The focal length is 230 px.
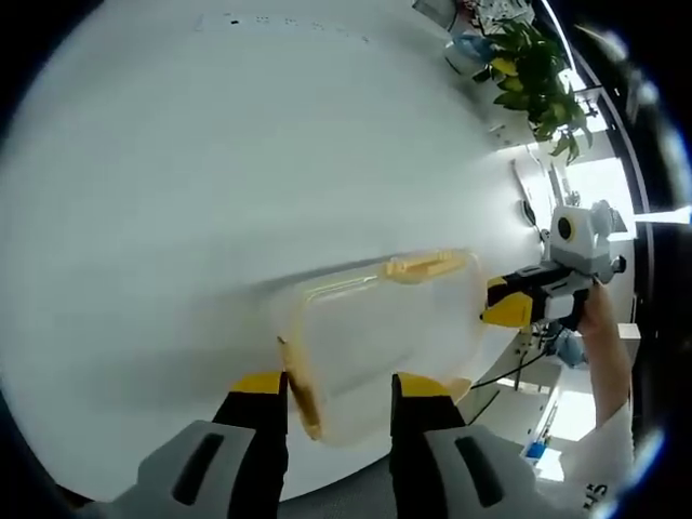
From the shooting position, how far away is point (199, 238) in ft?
0.461

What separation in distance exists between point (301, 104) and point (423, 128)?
0.183 metres

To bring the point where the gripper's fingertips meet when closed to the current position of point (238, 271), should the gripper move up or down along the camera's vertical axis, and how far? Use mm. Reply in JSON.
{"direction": "up", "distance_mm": 47}

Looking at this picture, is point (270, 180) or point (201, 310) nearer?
point (201, 310)

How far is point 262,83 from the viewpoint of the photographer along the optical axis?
0.530 feet

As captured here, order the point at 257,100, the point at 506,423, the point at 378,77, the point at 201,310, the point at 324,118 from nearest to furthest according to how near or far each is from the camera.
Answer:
the point at 201,310 → the point at 257,100 → the point at 324,118 → the point at 378,77 → the point at 506,423

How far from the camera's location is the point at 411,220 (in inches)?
9.41

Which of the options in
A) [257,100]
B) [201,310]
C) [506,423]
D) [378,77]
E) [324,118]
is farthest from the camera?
[506,423]

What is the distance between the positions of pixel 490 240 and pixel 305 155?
33.5 centimetres

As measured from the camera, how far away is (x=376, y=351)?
209mm

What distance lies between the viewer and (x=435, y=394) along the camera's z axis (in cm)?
7.8

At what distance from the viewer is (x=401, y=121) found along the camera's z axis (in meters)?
0.247

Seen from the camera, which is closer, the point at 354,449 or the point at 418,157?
the point at 354,449

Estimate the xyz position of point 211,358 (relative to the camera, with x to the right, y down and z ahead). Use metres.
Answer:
(-0.097, 0.067, 0.139)

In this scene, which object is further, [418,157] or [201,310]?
[418,157]

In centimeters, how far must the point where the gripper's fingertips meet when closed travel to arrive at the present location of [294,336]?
5.9

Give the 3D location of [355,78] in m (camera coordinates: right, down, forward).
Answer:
(0.016, -0.240, 0.216)

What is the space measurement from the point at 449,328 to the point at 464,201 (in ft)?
0.615

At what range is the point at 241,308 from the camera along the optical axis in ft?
0.504

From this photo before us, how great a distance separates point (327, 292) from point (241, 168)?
123 millimetres

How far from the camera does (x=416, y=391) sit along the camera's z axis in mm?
82

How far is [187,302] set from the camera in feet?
0.440

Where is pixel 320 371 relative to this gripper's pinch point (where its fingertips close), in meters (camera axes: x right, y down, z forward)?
(-0.016, 0.038, 0.056)

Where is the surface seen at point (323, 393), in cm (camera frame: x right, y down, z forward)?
(-1.7, 11.1, 18.1)

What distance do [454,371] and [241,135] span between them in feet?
1.240

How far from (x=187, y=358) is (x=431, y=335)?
0.824 feet

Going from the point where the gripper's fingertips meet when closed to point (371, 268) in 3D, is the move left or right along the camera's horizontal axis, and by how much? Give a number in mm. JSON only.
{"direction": "right", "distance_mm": 29}
